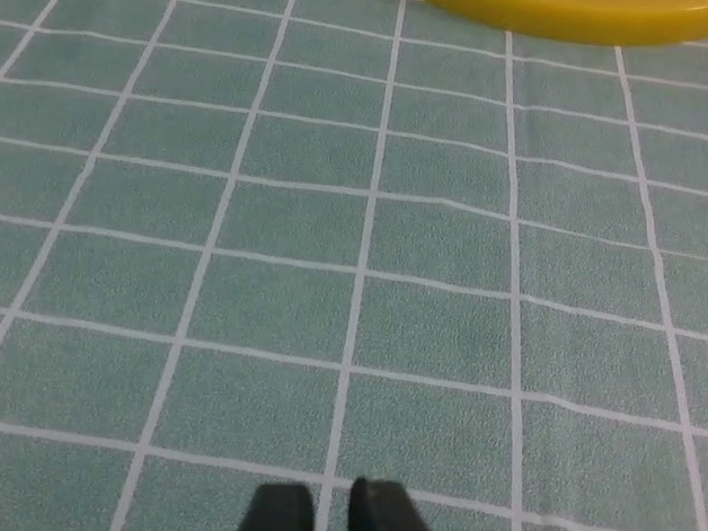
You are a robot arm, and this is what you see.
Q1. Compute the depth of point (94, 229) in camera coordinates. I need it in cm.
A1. 31.6 centimetres

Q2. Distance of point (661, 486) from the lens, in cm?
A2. 27.1 centimetres

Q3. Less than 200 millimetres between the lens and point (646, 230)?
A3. no

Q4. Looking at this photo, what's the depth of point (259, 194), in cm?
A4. 34.0 centimetres

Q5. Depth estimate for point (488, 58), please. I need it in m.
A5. 0.430 metres

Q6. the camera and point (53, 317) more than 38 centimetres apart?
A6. no

